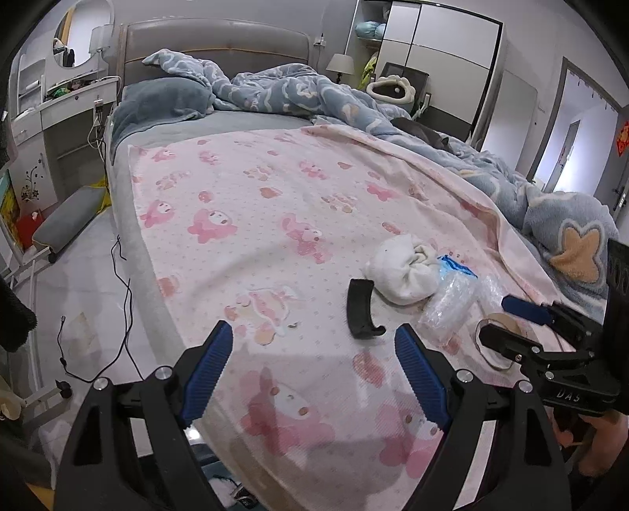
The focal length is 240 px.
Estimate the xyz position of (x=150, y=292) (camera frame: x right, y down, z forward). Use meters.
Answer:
(-0.168, 0.033, 0.209)

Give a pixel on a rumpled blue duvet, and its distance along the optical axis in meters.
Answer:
(315, 90), 0.683 meters

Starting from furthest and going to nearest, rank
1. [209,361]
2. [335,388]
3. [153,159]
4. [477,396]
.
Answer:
1. [153,159]
2. [335,388]
3. [209,361]
4. [477,396]

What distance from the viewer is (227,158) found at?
390mm

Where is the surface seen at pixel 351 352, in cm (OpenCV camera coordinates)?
(2.9, 6.8, 16.9)

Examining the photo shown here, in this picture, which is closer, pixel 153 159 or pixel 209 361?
pixel 209 361

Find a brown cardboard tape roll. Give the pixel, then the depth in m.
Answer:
[504, 320], 0.162 m

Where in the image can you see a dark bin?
(232, 490)

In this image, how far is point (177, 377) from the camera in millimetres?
68

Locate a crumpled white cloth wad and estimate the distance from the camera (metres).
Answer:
(404,267), 0.195 metres

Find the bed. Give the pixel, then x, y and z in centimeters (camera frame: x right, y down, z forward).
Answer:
[164,299], at (-13.2, 3.5, 18.6)

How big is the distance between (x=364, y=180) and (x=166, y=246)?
0.33m

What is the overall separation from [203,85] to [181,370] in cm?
104.6

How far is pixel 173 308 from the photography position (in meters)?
0.18

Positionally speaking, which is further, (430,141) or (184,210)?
(430,141)

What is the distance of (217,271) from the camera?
0.21 meters

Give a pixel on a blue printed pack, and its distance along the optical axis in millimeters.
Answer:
[451, 294], 180 millimeters

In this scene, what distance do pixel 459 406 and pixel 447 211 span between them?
368 millimetres

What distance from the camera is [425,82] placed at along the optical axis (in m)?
1.49

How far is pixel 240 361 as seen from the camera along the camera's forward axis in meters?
0.16

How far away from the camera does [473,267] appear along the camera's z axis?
263 millimetres

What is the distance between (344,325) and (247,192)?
0.22 meters

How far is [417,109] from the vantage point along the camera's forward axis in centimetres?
162.6
